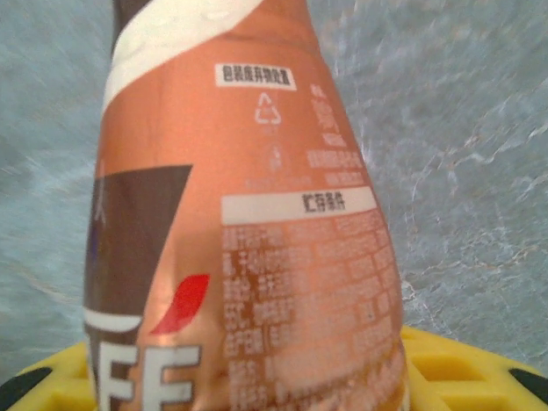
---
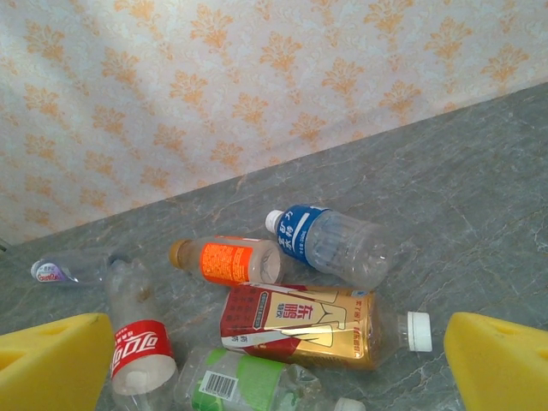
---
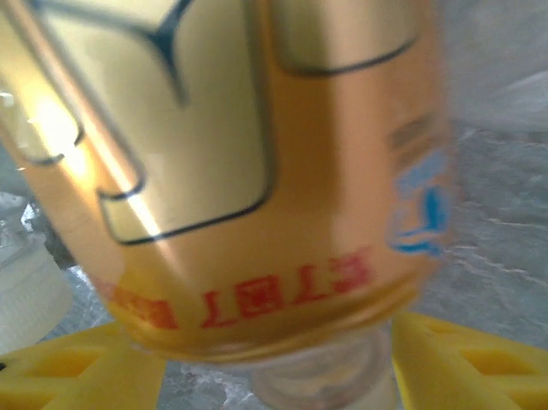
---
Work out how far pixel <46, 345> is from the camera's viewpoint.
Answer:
0.071 m
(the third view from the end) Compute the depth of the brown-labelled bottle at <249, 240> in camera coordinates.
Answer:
0.051 m
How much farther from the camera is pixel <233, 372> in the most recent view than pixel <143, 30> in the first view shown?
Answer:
0.055 m
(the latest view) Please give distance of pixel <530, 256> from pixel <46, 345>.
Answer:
0.140 m
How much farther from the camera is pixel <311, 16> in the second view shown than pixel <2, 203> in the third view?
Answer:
0.322 m
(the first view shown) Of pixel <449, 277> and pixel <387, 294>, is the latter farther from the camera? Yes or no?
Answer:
No
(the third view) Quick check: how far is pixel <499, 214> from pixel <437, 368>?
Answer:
0.062 m
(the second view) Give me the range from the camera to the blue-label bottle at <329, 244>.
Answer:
0.328 m
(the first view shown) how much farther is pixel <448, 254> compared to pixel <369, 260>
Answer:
0.105 m
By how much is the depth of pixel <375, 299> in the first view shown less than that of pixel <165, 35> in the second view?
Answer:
0.373 m
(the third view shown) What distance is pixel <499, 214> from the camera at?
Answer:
0.106 m
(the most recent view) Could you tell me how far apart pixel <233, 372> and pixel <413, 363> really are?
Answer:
0.064 m
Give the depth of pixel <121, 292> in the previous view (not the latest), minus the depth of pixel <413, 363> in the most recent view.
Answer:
0.335 m
